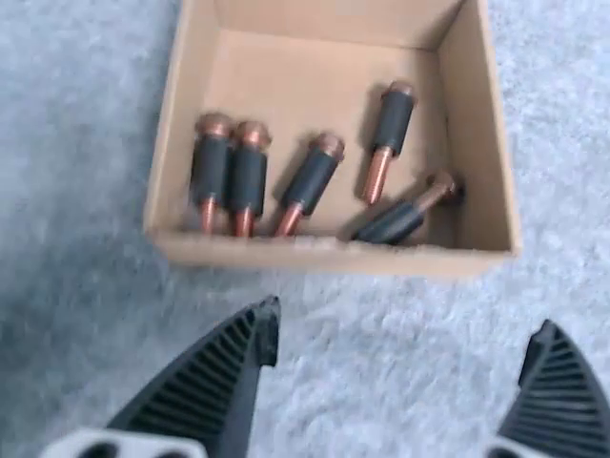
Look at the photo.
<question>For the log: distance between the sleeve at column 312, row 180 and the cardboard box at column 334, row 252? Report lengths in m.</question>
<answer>~0.050 m</answer>
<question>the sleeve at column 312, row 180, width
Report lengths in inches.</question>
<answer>I'd estimate 0.7 in.</answer>
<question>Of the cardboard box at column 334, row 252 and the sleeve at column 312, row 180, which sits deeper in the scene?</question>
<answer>The sleeve is deeper.</answer>
